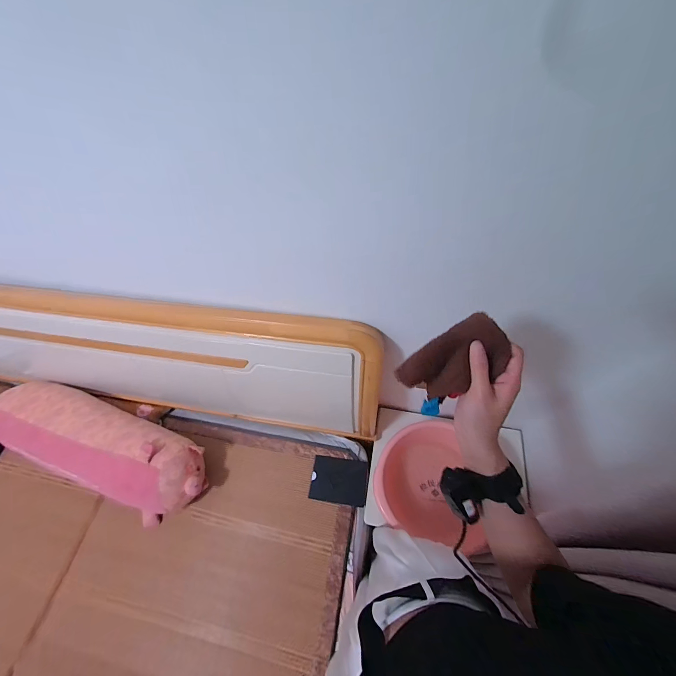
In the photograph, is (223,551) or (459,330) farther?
(223,551)

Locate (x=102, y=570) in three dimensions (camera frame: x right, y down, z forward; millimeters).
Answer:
(-740, 728, 943)

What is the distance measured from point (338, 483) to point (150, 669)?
706 mm

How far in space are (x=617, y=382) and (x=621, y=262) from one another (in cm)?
26.7

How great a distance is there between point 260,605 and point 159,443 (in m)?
0.573

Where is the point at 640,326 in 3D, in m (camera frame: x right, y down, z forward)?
(0.480, -0.018, 0.477)

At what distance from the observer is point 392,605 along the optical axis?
443mm

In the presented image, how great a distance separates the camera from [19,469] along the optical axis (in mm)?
1158

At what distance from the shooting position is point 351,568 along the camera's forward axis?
89.9 cm

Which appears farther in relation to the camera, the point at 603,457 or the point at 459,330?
the point at 603,457

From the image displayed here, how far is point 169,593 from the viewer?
918 mm

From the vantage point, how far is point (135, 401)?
1194 mm

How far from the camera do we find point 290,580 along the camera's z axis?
91.1 cm

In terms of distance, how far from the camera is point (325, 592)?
87.6 centimetres

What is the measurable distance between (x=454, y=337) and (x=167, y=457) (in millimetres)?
950

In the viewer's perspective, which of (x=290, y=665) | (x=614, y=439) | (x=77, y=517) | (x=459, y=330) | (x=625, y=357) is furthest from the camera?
(x=77, y=517)

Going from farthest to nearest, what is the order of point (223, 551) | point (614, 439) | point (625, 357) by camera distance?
point (223, 551) > point (614, 439) > point (625, 357)

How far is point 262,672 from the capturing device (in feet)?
2.692

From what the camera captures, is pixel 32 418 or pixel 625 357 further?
pixel 32 418

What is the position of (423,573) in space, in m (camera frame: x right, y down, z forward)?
(0.135, 0.369, 0.472)

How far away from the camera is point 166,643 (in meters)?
0.862

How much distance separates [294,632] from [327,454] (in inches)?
18.82

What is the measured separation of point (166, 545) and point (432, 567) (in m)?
0.904
